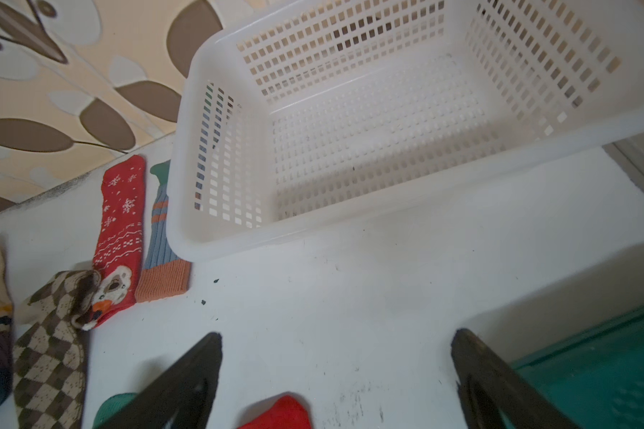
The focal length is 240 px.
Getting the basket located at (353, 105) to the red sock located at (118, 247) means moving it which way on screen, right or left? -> Left.
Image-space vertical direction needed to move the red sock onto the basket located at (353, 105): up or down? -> Up.
